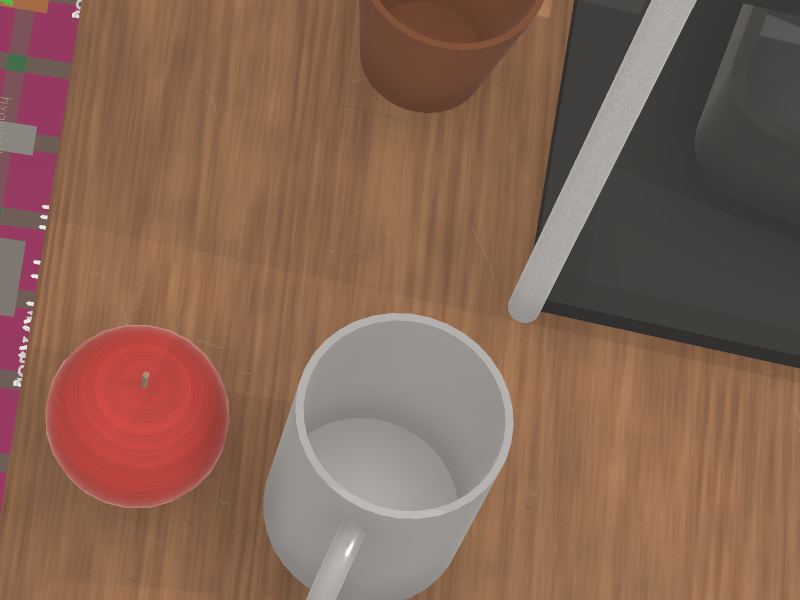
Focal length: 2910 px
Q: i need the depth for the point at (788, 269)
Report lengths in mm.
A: 1224 mm
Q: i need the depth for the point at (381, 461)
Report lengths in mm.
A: 1169 mm
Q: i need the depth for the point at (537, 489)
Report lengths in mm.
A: 1179 mm
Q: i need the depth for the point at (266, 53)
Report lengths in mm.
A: 1240 mm
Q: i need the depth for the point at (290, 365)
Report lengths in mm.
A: 1184 mm
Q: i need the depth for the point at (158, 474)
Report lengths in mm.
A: 1103 mm
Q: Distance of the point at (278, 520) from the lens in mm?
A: 1129 mm
